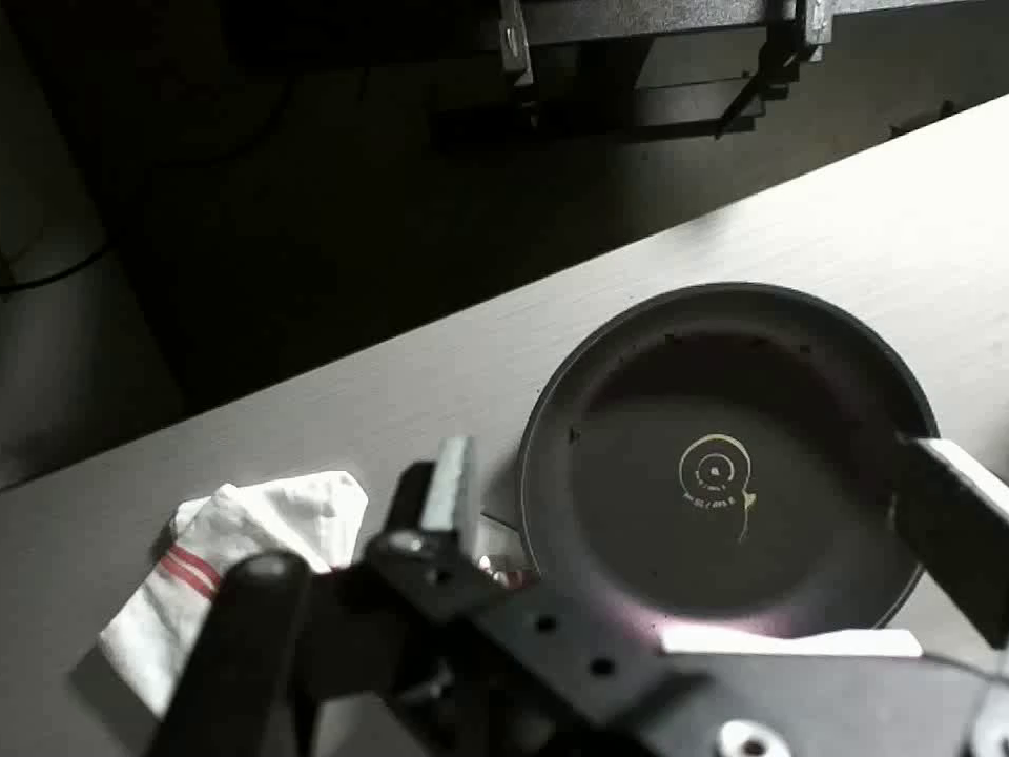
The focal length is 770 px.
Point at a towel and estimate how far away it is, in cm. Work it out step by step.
Position in the image: (293, 513)
Endpoints: (109, 661), (340, 471)
Size in the image = √((340 - 109)² + (661 - 471)²) = 299 px
Physical size ≈ 26.3 cm
Depth = focal length × physical size / size in the image = 770 × 26.3 / 299 = 67.7 cm
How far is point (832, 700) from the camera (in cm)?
8.8
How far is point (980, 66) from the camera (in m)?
1.436
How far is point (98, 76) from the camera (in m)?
1.490
